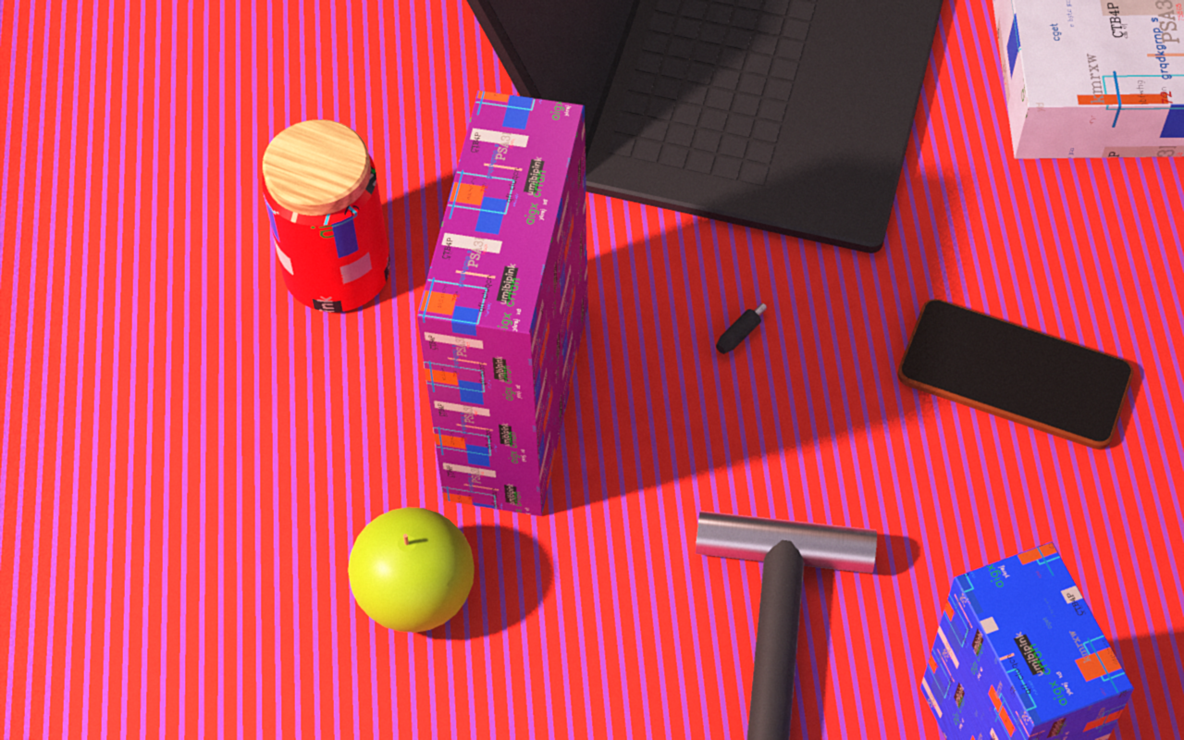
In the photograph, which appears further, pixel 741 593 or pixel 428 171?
pixel 428 171

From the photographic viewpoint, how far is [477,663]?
51.77 inches

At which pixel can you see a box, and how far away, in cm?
[507,302], 119.1 cm

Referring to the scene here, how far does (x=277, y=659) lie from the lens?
4.323 ft

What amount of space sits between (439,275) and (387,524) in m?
0.17

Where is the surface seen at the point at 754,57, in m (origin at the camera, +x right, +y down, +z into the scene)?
(0.116, -0.223, 1.542)

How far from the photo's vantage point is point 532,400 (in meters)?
1.24

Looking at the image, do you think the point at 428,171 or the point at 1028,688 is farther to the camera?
the point at 428,171

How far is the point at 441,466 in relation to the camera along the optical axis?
1333 mm

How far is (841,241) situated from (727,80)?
15.5 centimetres

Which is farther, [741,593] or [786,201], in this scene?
[786,201]

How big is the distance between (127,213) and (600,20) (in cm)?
35.5

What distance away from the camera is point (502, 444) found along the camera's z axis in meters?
1.29

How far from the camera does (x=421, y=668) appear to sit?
1314mm

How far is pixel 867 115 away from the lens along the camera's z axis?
59.66 inches

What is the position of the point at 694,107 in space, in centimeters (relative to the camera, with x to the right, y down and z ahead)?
(7.2, -18.4, 151.9)

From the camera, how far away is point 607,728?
1292 millimetres

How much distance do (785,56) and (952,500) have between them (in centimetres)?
36.3

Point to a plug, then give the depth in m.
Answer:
[740, 329], 1.424 m
